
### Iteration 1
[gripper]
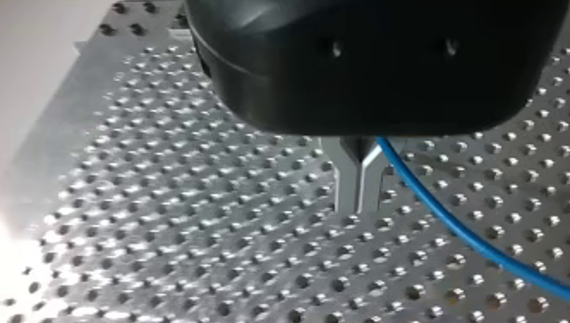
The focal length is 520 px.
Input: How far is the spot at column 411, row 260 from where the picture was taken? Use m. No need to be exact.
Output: Approx. 0.28m

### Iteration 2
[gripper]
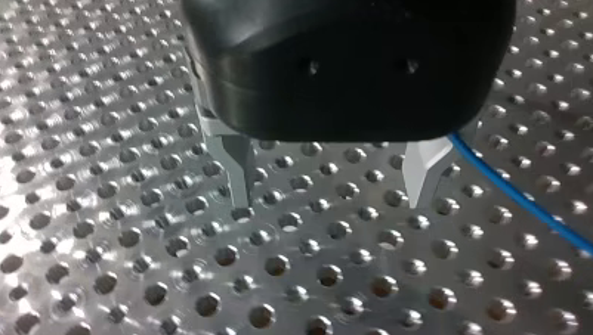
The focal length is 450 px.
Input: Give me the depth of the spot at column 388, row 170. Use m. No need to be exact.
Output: Approx. 0.20m
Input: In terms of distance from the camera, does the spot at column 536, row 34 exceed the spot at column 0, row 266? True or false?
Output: True
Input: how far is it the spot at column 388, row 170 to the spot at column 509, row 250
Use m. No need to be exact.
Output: Approx. 0.06m

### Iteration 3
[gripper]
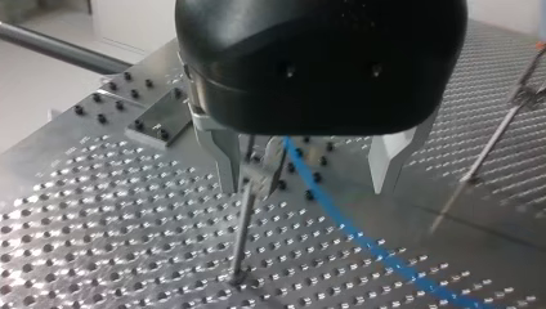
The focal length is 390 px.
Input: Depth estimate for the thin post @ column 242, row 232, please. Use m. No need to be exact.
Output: Approx. 0.28m
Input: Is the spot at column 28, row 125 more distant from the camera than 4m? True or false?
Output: False
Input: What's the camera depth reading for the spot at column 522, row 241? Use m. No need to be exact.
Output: Approx. 0.40m
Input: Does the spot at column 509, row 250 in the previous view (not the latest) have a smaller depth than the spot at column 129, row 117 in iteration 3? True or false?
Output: True
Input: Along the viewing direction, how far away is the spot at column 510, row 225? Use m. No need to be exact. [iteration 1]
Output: Approx. 0.28m

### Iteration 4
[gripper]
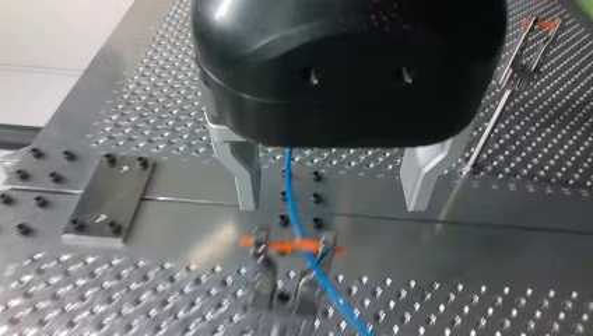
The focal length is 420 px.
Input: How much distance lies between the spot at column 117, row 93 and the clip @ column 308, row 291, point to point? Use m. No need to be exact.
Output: Approx. 0.41m
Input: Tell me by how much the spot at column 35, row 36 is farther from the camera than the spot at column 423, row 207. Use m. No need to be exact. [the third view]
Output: Approx. 0.18m
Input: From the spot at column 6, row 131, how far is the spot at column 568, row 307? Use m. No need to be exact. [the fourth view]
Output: Approx. 0.58m
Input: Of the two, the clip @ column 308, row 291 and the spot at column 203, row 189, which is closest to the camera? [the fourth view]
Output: The clip @ column 308, row 291
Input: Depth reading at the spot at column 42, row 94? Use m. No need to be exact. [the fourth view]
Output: Approx. 1.60m
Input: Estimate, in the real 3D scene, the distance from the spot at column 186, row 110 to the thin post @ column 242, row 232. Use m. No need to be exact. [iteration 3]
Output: Approx. 0.23m
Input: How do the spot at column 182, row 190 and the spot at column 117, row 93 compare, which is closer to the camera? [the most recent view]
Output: The spot at column 182, row 190
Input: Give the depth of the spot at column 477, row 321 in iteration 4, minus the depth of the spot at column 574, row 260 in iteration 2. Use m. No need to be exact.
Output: 0.17m
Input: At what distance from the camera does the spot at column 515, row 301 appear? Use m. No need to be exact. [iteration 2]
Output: Approx. 0.16m
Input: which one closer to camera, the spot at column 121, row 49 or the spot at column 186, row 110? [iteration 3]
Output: The spot at column 186, row 110
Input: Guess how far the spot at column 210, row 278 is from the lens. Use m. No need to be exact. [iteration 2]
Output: Approx. 0.17m
